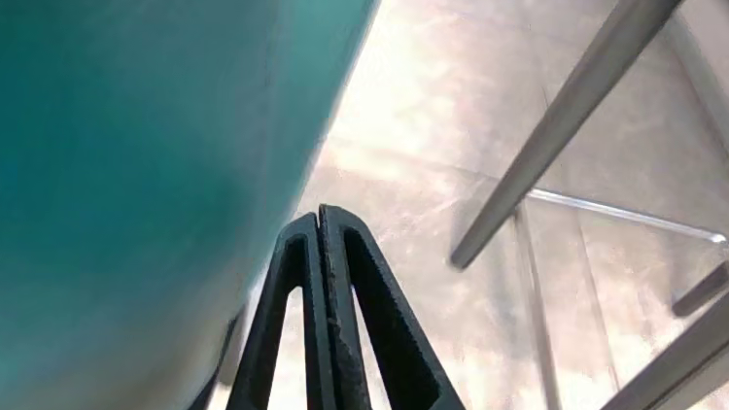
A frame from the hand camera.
[request] I'd like the distance from the camera to the surface at (643, 277).
[reply] 1.190 meters.
[request] How far is the surface at (684, 246) to the surface at (602, 234)?
[reply] 0.176 meters.
[request] How far does the surface at (721, 331) lie from the point of view of this shot?
[reply] 0.514 meters.
[request] How far off is the surface at (684, 246) from whoever took this picture?
[reply] 1.289 meters.
